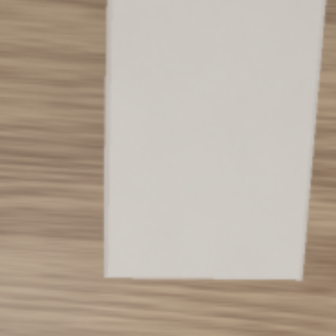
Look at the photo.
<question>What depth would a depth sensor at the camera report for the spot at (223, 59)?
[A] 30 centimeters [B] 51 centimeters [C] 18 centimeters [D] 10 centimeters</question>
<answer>[C]</answer>
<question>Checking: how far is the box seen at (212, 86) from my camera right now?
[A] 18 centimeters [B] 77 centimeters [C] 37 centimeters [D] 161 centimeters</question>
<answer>[A]</answer>
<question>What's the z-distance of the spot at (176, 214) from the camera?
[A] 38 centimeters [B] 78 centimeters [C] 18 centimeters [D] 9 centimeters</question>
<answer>[C]</answer>
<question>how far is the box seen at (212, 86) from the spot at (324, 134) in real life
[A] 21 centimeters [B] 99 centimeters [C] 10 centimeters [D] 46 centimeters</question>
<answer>[C]</answer>
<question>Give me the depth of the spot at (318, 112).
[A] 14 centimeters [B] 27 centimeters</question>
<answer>[B]</answer>
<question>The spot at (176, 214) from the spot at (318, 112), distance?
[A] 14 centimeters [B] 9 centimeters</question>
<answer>[B]</answer>
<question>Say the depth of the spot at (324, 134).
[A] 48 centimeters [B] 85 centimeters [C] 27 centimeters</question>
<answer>[C]</answer>
